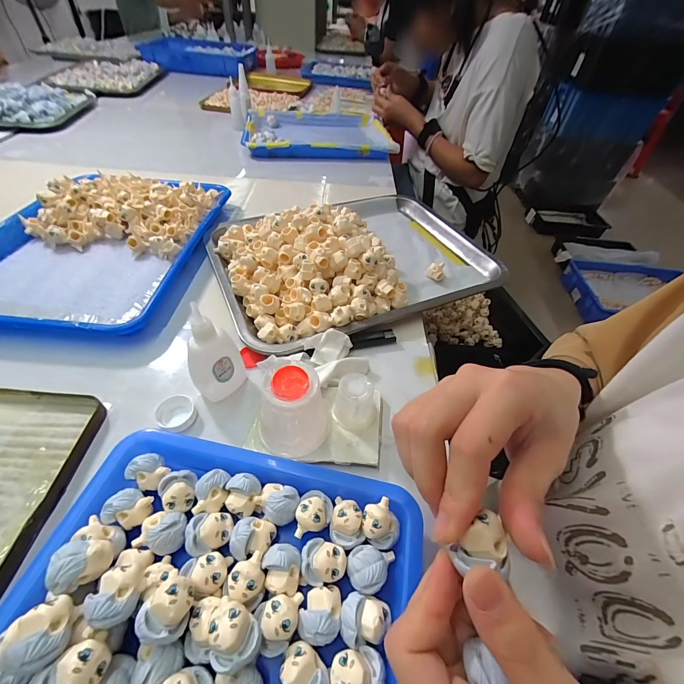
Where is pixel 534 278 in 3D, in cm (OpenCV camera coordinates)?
(102.6, -34.0, 170.1)

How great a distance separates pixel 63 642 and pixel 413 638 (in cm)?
16.2

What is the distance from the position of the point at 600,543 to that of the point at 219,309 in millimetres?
371

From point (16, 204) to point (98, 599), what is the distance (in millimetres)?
737

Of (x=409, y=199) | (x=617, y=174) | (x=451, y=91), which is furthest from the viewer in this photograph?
(x=617, y=174)

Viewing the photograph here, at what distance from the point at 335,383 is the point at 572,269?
1.866m

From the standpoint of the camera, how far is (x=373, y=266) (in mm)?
356

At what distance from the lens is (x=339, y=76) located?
1.094 m

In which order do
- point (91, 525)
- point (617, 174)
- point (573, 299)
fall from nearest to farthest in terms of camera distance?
point (91, 525) < point (573, 299) < point (617, 174)

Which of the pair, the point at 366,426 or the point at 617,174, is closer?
the point at 366,426

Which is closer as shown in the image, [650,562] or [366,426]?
[650,562]

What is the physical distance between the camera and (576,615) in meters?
0.196

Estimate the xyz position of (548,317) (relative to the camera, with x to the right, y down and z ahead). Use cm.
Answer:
(97.0, -11.3, 149.9)

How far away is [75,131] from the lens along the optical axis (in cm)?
70.2

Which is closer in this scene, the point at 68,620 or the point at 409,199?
the point at 68,620

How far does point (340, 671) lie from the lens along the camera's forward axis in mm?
161

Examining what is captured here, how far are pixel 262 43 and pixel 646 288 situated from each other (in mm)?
2149

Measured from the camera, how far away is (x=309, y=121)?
81.1 cm

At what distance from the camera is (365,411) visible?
0.905 ft

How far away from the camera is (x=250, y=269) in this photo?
36.8cm

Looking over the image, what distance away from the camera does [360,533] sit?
0.676 ft

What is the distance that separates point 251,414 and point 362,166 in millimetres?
628

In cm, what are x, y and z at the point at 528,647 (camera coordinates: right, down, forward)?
(6.5, 10.7, 11.2)
